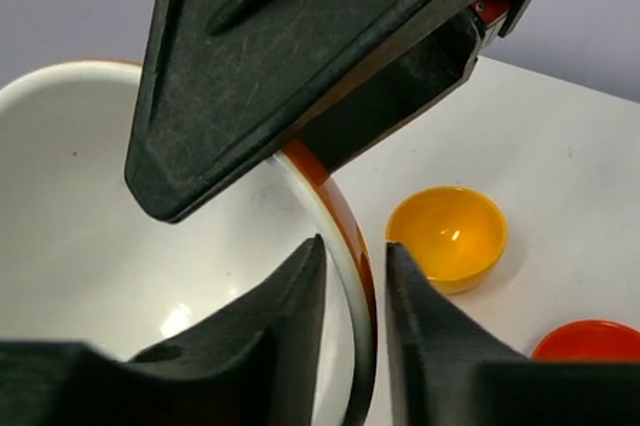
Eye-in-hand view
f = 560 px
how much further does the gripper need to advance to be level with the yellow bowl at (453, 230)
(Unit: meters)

0.244 m more.

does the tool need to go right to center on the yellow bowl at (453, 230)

Yep.

